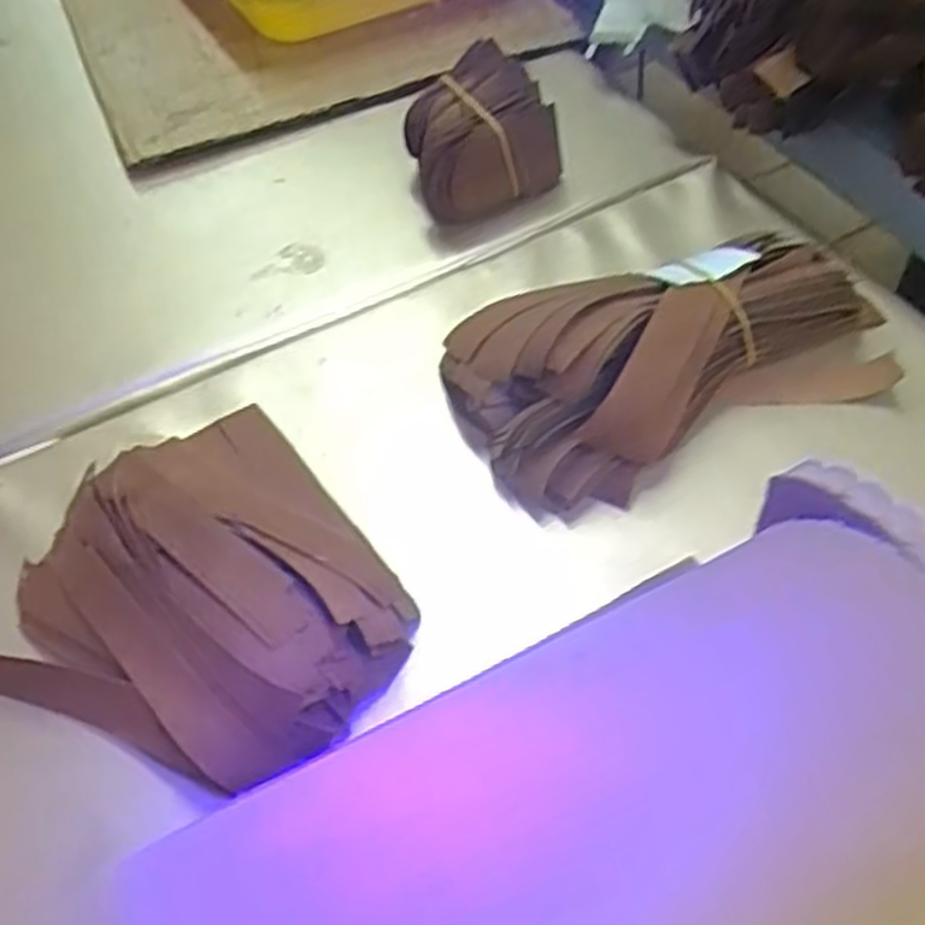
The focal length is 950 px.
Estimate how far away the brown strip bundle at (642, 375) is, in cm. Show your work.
Edge pixels: (465, 439), (855, 285)
Actual span ~ 16.6 cm
Apparent span = sqrt((855 - 465)**2 + (439 - 285)**2) = 419 px
Distance from the camera = focal length * actual span / apparent span = 950 * 16.6 / 419 = 37.6 cm
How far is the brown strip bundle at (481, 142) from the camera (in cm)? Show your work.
Edge pixels: (472, 44), (536, 197)
Actual span ~ 8.2 cm
Apparent span = sqrt((536 - 472)**2 + (197 - 44)**2) = 166 px
Distance from the camera = focal length * actual span / apparent span = 950 * 8.2 / 166 = 46.9 cm
